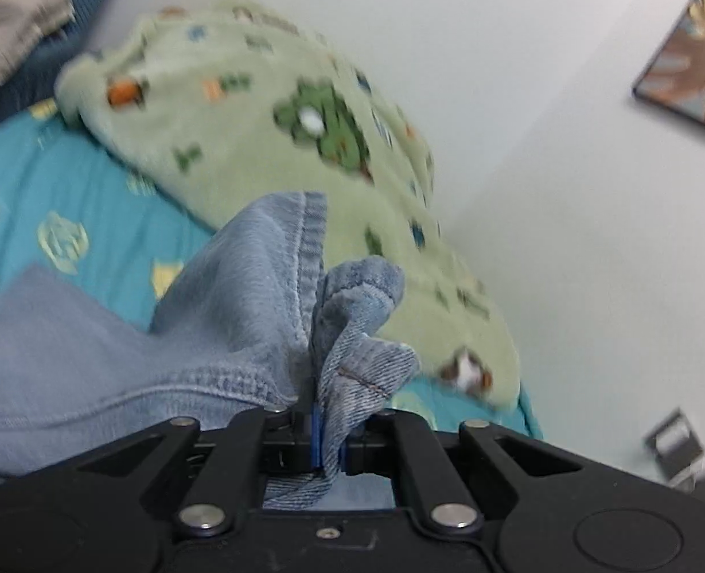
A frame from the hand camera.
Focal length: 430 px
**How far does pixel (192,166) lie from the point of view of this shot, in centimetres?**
Around 50.3 cm.

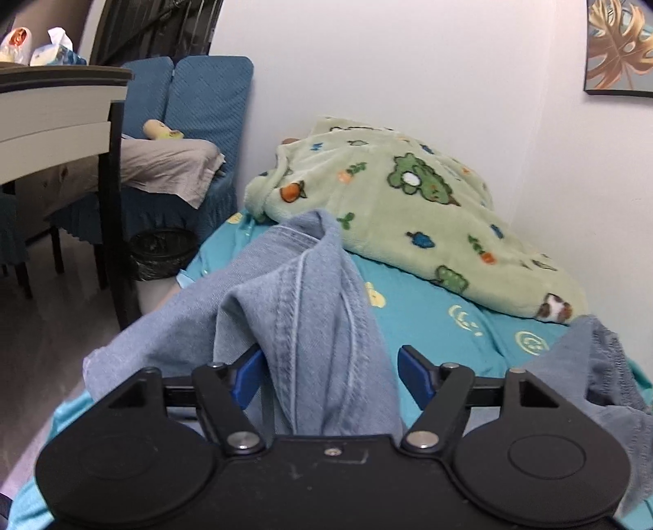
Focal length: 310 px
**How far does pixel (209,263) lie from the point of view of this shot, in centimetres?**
Around 48.5 cm.

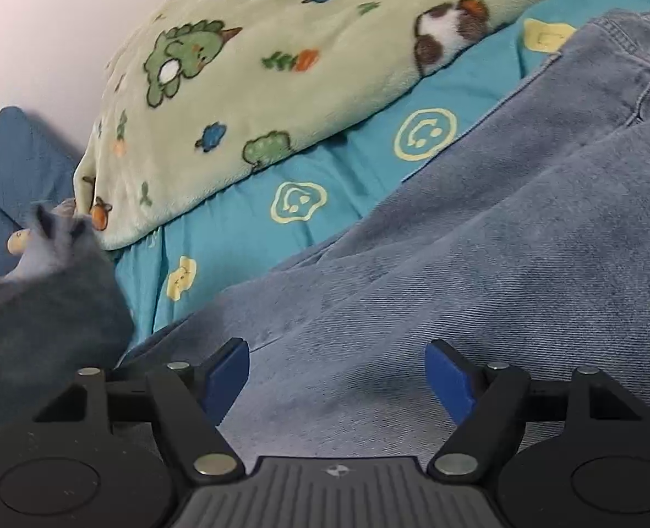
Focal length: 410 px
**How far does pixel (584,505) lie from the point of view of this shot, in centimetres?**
Around 4.2 cm.

